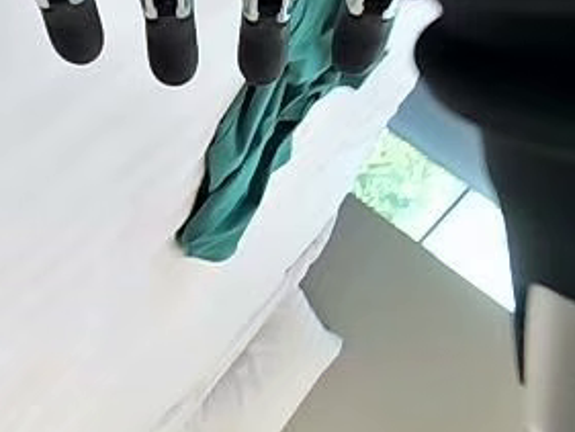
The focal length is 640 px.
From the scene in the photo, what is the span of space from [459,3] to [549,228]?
25 mm

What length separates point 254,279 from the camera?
1.021 metres

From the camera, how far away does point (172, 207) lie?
552 mm

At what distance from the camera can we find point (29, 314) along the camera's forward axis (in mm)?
453

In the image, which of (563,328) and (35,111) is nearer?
(563,328)

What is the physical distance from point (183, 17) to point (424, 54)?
0.112 metres

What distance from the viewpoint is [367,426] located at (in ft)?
4.310

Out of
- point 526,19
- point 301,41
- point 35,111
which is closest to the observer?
point 526,19

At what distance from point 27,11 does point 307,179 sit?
0.643 meters

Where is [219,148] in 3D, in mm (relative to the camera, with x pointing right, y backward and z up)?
(-56, -522, 55)

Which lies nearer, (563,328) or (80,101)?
(563,328)

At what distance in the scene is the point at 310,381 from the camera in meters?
1.333

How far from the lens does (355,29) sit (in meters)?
0.175

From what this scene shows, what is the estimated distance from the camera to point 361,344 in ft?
4.562

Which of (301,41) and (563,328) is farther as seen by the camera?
(301,41)

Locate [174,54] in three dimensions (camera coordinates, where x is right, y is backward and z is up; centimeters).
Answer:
(-3.2, -18.2, 4.6)

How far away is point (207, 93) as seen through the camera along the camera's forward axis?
0.467m

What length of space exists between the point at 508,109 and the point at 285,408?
129.9cm

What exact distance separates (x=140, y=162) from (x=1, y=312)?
13.6 cm

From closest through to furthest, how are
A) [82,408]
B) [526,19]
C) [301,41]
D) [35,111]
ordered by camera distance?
[526,19]
[35,111]
[301,41]
[82,408]

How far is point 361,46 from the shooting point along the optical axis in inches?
7.14

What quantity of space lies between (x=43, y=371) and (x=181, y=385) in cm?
51.9

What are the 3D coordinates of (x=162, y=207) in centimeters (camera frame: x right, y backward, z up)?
(-10.5, -53.4, 0.7)
